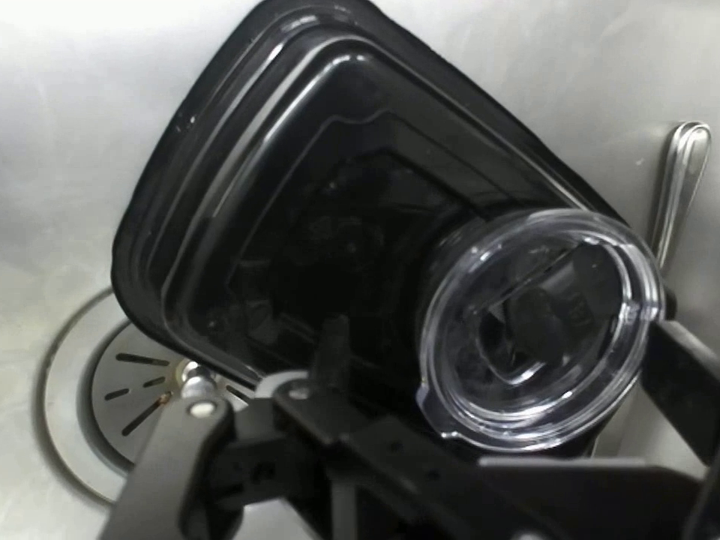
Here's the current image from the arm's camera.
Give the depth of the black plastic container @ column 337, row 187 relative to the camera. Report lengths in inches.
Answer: 7.2 in
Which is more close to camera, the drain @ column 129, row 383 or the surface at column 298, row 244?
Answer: the surface at column 298, row 244
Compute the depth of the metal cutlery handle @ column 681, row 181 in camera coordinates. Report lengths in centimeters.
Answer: 25.9 cm
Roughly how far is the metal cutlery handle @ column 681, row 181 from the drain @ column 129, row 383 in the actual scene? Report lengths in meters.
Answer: 0.265 m
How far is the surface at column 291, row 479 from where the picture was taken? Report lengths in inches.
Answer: 4.6 in
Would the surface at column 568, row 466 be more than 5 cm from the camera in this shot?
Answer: yep
